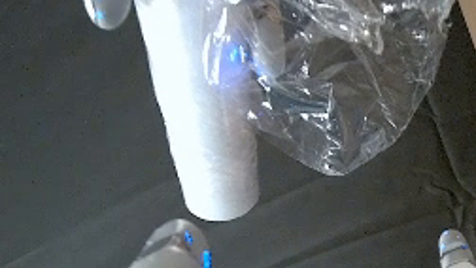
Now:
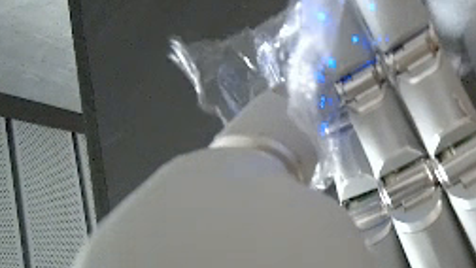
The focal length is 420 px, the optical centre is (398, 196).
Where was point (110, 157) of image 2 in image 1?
out of view
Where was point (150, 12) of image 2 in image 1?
[58, 26]
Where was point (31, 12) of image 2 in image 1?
out of view
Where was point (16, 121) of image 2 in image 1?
out of view
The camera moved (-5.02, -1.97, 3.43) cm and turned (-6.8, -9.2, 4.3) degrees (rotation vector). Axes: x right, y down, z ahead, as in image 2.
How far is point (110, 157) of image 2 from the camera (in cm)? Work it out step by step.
In image 1: out of view, so can't triangulate
Estimated depth ≈ 77.2 cm
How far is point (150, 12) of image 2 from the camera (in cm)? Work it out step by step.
In image 1: (58, 26)
Lens distortion: small, but non-square pixels can throw off triangulation
Estimated depth ≈ 77.5 cm
